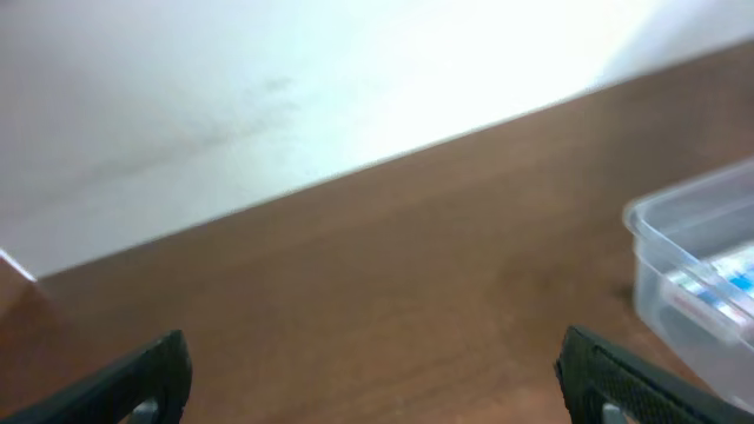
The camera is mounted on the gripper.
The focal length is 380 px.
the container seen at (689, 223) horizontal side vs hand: right
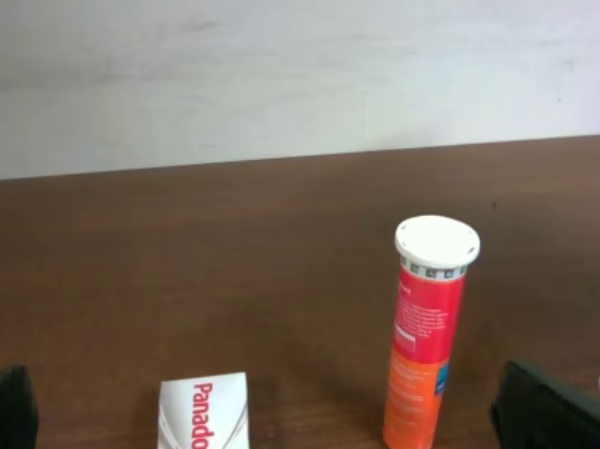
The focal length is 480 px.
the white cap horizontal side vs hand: right
